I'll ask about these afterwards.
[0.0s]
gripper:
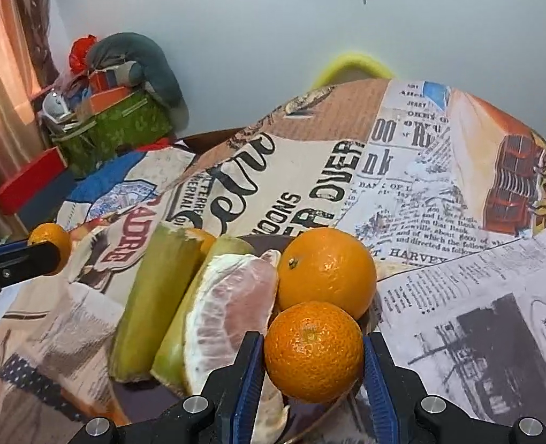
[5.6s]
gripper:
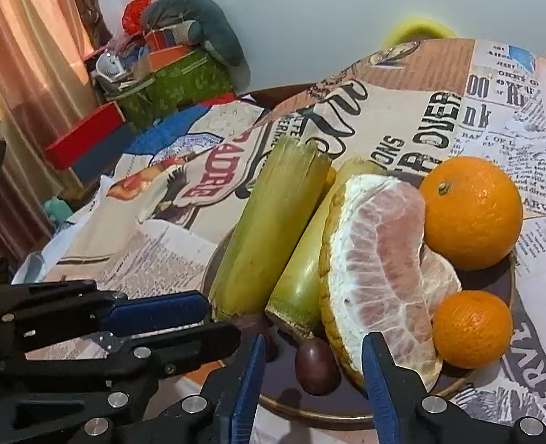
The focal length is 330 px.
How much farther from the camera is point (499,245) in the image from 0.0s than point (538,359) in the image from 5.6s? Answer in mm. 124 millimeters.
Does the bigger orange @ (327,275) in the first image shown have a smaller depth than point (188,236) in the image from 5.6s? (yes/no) Yes.
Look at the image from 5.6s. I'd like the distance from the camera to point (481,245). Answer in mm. About 143 millimeters.
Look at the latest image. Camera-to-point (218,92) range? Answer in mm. About 1632 millimeters.
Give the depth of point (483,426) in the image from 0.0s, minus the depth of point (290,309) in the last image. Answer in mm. -102 millimeters.
